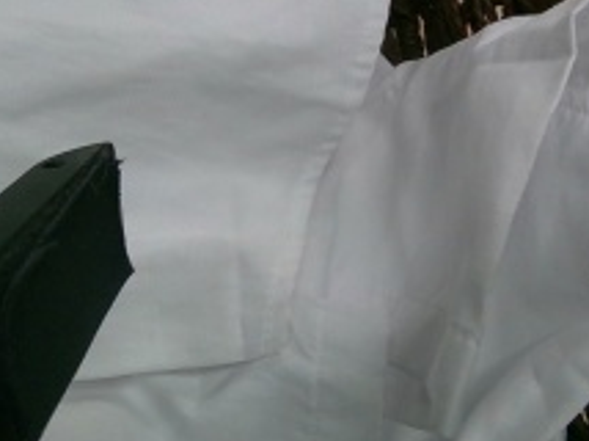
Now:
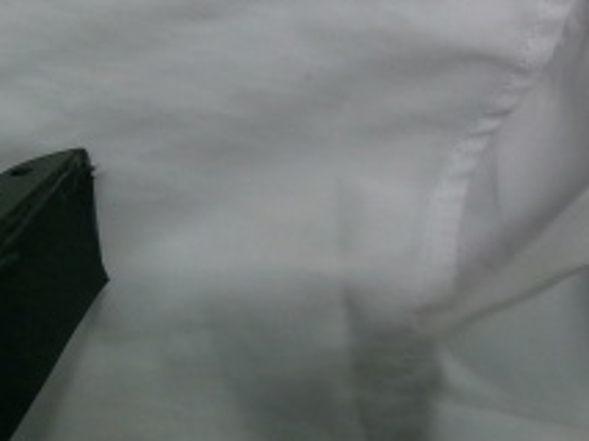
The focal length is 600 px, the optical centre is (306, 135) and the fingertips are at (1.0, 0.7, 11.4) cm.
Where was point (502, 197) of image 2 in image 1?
[340, 195]
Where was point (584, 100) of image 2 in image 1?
[397, 131]
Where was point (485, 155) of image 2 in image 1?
[331, 167]
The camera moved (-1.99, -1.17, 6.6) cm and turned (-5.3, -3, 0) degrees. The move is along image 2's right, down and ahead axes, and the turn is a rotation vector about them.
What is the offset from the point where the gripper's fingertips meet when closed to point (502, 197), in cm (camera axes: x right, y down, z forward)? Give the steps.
Match in image 1: (340, 195)
Lens distortion: small
With the camera's turn undone = (340, 195) rotated by (5.3, 3, 0) degrees = (371, 139)
Shift in x = 371 - 502 = -131 px
Pixels from centre = 371 - 306 = 65 px
Depth = (focal length × move right - pixels from centre × move ahead) / shift = (600 × (-1.99) - 65 × 6.6) / (-131) = (-1194 - 429) / (-131) = -1623 / (-131) = 12.4 cm
Right of the camera = (x - centre x) × depth / focal length = (502 - 306) × 12.4 / 600 = 4.1 cm
Down from the camera = (y - centre y) × depth / focal length = (197 - 135) × 12.4 / 600 = 1.3 cm
Offset = (right, down, depth) - fingertips = (4.1, 1.3, 12.4) - (1.0, 0.7, 11.4) = (3.1, 0.6, 1.0) cm
Is that point where the fingertips would close? maybe
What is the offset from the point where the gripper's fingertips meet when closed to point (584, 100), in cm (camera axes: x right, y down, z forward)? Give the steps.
Match in image 1: (397, 131)
Lens distortion: small
With the camera's turn undone = (397, 131) rotated by (5.3, 3, 0) degrees = (430, 75)
Shift in x = 430 - 584 = -154 px
Pixels from centre = 430 - 306 = 124 px
Depth = (focal length × move right - pixels from centre × move ahead) / shift = (600 × (-1.99) - 124 × 6.6) / (-154) = (-1194 - 818.4) / (-154) = -2012.4 / (-154) = 13.1 cm
Right of the camera = (x - centre x) × depth / focal length = (584 - 306) × 13.1 / 600 = 6.1 cm
Down from the camera = (y - centre y) × depth / focal length = (100 - 135) × 13.1 / 600 = -0.8 cm
Offset = (right, down, depth) - fingertips = (6.1, -0.8, 13.1) - (1.0, 0.7, 11.4) = (5.1, -1.5, 1.7) cm
Is that point where the fingertips would close? no
